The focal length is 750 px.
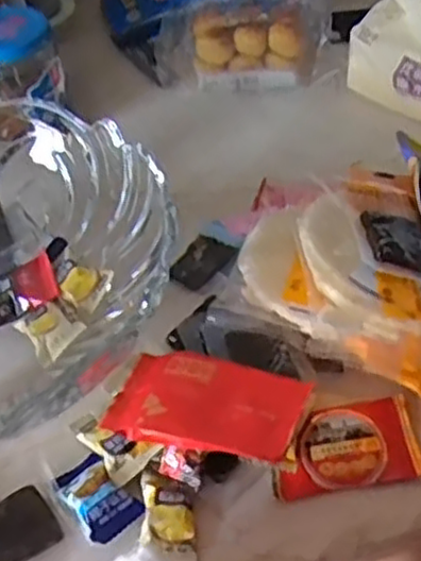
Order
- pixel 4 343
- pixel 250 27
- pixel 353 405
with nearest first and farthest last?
pixel 353 405 < pixel 4 343 < pixel 250 27

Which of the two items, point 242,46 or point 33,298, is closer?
point 33,298

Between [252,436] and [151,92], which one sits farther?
[151,92]

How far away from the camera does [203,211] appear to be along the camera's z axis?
53.4cm

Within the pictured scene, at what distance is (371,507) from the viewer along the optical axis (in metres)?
0.379

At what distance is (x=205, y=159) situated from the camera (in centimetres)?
58.2

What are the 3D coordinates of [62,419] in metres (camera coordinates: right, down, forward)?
(-0.080, 0.076, 0.421)

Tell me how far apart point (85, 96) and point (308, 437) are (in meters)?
0.394

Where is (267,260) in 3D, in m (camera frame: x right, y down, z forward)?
(0.031, -0.011, 0.412)

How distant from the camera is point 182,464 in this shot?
38.4 centimetres

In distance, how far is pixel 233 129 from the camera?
1.996ft

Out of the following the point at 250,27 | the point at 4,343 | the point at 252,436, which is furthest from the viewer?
the point at 250,27

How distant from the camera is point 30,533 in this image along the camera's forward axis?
1.236ft

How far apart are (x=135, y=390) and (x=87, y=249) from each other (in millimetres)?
102

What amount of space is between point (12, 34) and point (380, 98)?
27.3 cm

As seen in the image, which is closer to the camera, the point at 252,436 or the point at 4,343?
the point at 252,436

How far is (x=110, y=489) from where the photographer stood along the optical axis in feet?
1.257

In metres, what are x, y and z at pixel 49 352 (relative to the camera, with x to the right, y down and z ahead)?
(-0.085, 0.039, 0.412)

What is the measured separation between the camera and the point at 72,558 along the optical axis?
0.374 meters

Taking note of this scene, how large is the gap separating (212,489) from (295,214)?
15.6cm

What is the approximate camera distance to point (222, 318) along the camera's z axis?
1.270 ft

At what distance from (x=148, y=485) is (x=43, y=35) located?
12.90 inches

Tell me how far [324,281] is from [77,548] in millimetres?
181
